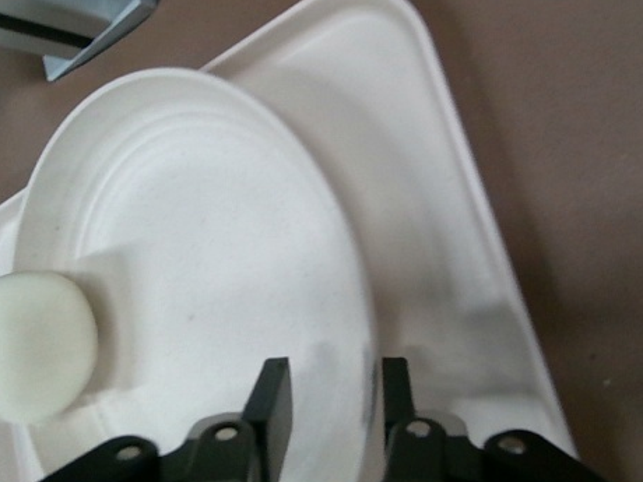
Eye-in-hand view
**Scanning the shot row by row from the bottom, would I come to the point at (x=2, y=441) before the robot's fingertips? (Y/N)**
Y

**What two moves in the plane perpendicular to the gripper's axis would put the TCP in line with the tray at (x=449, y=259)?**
0.037 meters to the right; 0.036 meters up

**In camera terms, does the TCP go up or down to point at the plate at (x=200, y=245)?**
up

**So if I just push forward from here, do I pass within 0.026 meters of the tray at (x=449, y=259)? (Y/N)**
N

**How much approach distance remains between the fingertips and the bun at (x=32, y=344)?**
~0.051 meters

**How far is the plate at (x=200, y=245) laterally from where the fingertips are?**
0.058 meters to the left

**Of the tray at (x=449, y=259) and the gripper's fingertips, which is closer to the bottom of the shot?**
the gripper's fingertips

